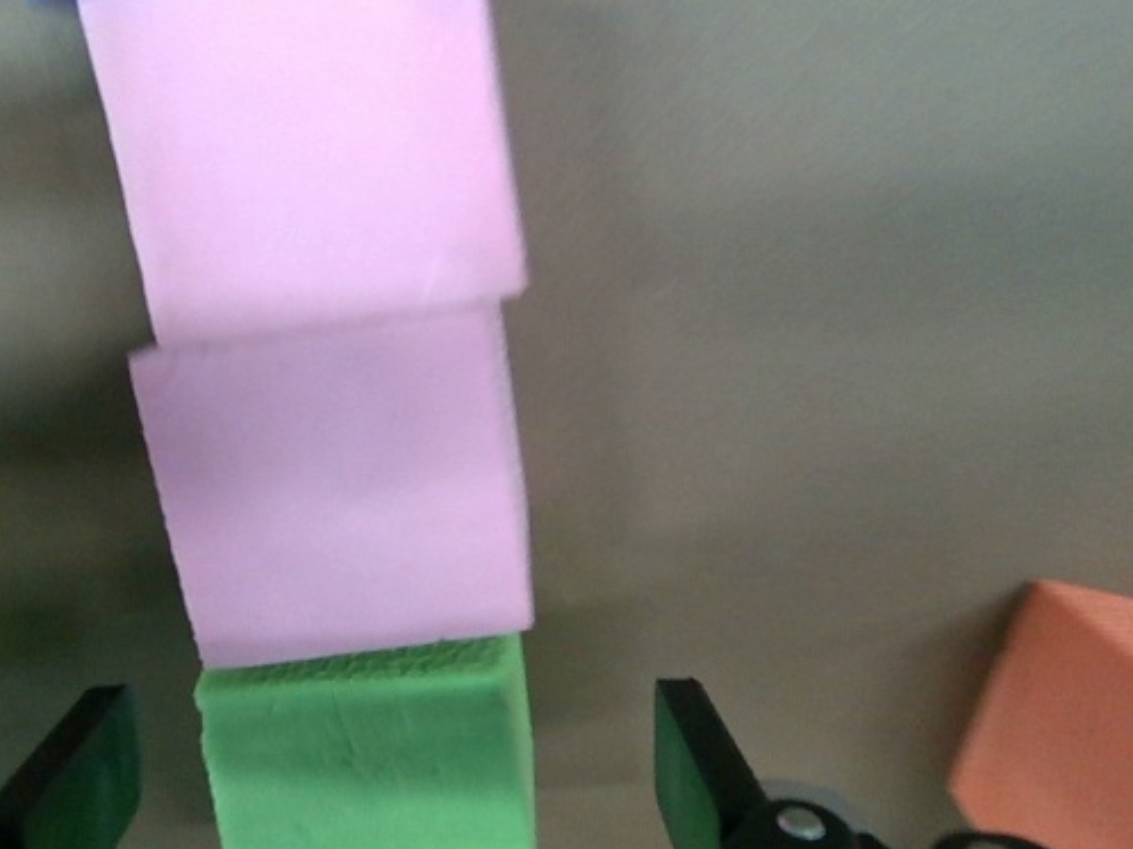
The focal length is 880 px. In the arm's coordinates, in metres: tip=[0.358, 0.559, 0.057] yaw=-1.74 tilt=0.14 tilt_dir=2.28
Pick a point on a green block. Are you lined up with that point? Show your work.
Green block: pixel (374, 790)
Going straight down, the gripper lands at: (400, 692)
Gap right in the picture ≈ -0.005 m
Gap up in the picture ≈ -0.018 m
Picture right, in the arm's axes = (cos(yaw), sin(yaw)) = (cos(-1.74), sin(-1.74)) = (-0.168, -0.986)
Picture up, in the arm's axes = (-sin(yaw), cos(yaw)) = (0.986, -0.168)
Move = gap right * picture right + gap up * picture up = -0.005 * (-0.168, -0.986) + (-0.018) * (0.986, -0.168) = (-0.017, 0.008) m
New position = tip + move = (0.358, 0.559) + (-0.017, 0.008) = (0.341, 0.567) m
Length of the move = sqrt((-0.017)^2 + 0.008^2) = 0.019 m
Lined up (within 0.02 m)? 0.019 < 0.02, so yes
